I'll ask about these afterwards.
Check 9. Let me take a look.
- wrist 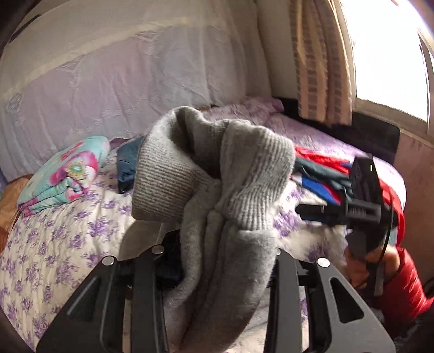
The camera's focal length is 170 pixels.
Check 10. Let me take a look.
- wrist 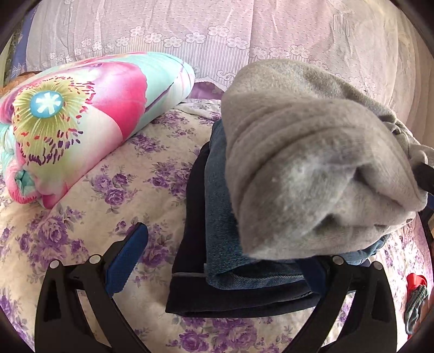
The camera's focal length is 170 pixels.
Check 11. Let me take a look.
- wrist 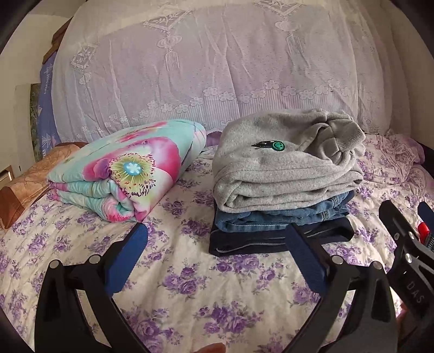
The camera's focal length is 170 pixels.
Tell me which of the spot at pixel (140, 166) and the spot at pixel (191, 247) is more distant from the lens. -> The spot at pixel (140, 166).
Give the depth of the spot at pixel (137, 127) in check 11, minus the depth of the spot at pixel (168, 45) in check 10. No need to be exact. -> 8 in.
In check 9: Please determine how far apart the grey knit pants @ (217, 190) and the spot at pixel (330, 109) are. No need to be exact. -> 33 in.
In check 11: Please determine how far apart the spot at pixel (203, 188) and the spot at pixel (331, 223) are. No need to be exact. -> 11 in.
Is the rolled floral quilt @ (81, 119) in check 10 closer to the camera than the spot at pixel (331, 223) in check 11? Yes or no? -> Yes.
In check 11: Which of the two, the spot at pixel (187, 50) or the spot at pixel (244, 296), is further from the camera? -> The spot at pixel (187, 50).
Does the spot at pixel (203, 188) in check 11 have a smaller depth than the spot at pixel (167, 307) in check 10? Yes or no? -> No.
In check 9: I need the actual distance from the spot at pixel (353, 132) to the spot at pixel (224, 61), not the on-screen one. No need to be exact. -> 31 in.
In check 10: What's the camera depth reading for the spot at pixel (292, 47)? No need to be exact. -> 11 in.
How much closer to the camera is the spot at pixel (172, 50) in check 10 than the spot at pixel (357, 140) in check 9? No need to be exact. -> 10 in.
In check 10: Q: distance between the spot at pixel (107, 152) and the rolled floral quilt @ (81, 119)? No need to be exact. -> 2 in.
